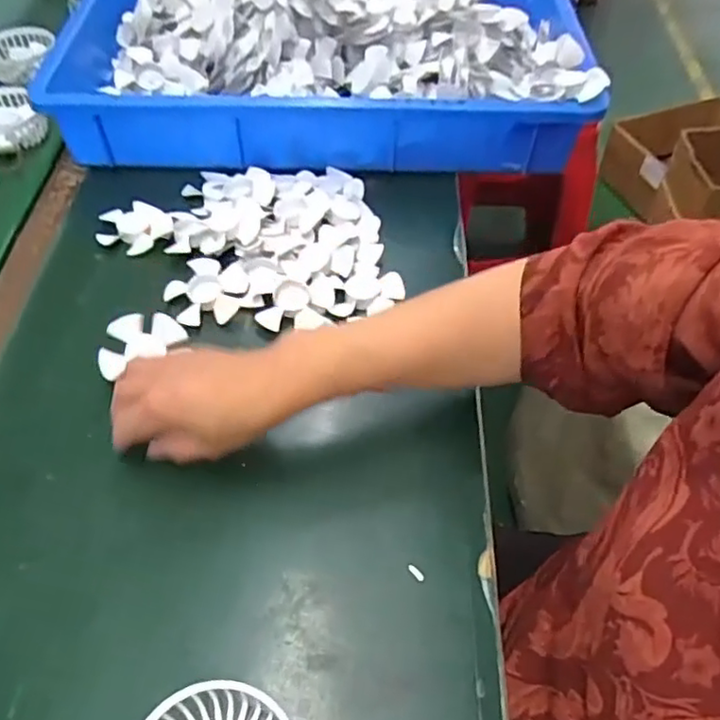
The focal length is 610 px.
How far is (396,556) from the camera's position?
0.398 m

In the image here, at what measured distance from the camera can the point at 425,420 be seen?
49.0 cm

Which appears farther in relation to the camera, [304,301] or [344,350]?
[304,301]

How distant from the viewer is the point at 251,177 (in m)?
0.643

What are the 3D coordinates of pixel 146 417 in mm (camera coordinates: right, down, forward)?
(-141, 40, 394)

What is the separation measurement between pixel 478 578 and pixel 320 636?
4.35 inches

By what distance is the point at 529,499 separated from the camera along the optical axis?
3.346ft

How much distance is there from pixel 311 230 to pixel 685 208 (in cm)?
117.1

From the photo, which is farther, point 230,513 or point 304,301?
point 304,301

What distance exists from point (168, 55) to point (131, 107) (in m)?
0.133

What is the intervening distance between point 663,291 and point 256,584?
0.296 metres

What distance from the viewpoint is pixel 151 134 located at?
65.4 cm

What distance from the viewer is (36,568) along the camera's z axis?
1.260ft

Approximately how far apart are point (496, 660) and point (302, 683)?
0.119 metres

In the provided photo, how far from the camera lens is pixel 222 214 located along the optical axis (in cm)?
61.0

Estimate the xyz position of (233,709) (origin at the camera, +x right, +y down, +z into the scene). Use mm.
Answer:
(-73, 203, 320)

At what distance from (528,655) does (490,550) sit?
0.238 ft

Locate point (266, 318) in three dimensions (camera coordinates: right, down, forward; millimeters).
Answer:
(-82, -31, 537)

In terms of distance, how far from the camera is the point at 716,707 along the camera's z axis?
224 millimetres

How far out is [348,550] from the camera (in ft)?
1.322

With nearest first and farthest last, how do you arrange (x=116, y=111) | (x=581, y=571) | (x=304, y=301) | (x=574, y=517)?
(x=581, y=571)
(x=304, y=301)
(x=116, y=111)
(x=574, y=517)

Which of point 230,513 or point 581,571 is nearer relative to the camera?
point 581,571

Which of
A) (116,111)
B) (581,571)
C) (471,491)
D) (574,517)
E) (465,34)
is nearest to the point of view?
(581,571)
